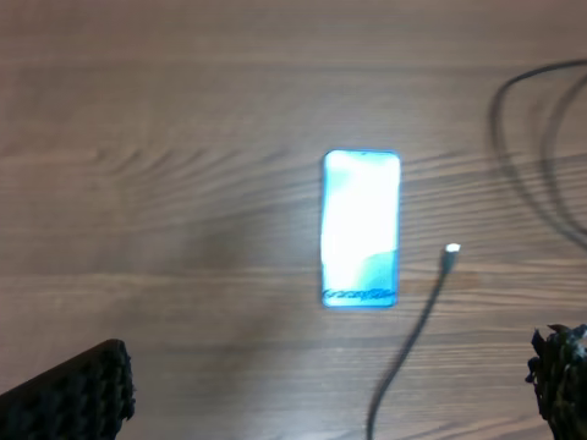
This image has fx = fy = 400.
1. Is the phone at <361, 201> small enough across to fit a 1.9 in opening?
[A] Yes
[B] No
[B] No
